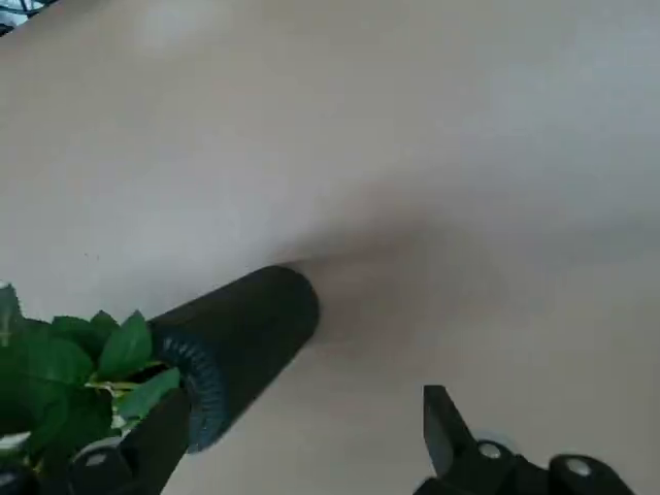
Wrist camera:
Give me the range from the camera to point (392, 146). The camera is 14.7 in from point (392, 146).
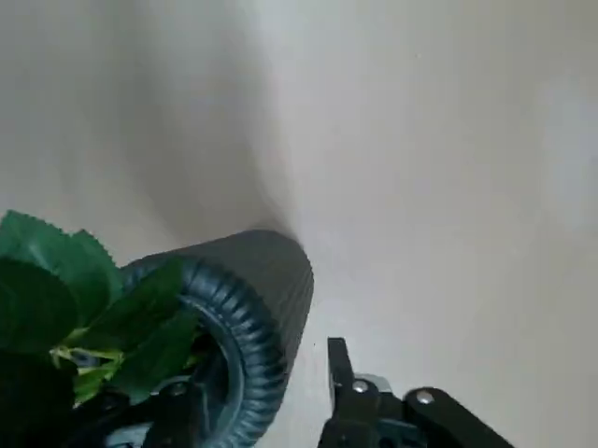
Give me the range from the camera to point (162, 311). The camera is 5.1 in from point (162, 311).
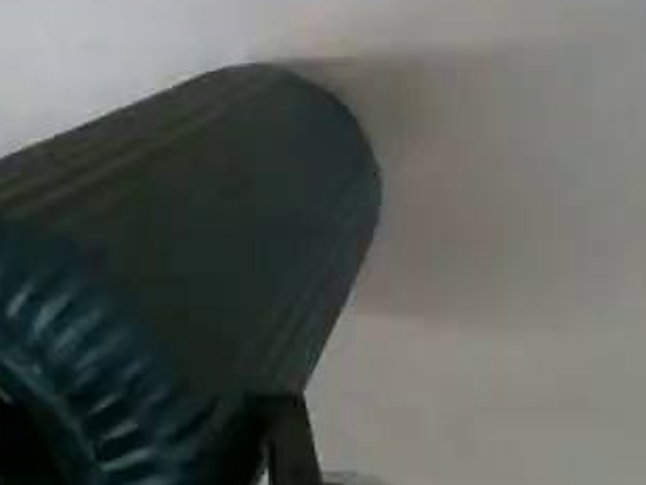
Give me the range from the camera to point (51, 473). The camera is 4.8 in from point (51, 473).
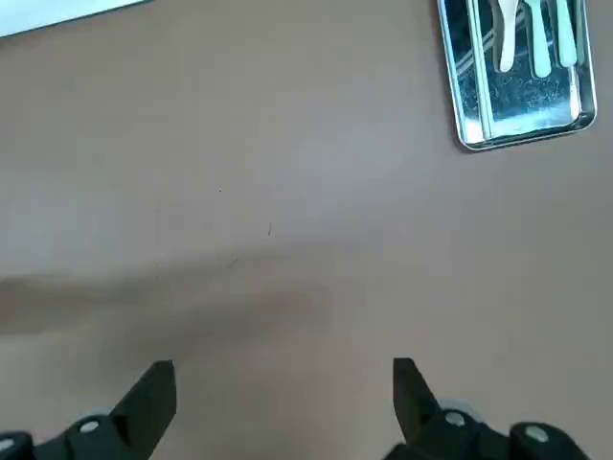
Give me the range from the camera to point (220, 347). The camera is 23.5 in from point (220, 347).
